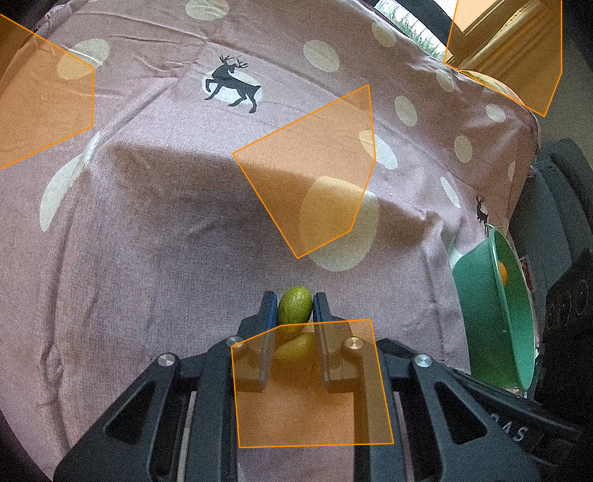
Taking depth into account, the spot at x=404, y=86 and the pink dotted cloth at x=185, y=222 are 477 mm apart.
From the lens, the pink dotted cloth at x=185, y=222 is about 108 mm away.
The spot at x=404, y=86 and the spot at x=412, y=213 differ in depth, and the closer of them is the spot at x=412, y=213.
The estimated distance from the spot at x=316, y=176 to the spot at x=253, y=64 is 202 mm.
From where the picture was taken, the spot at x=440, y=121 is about 387 mm away.
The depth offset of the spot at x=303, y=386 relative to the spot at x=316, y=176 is -34 mm.
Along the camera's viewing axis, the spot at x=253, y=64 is 214 mm out.
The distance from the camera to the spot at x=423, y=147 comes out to 365 mm.
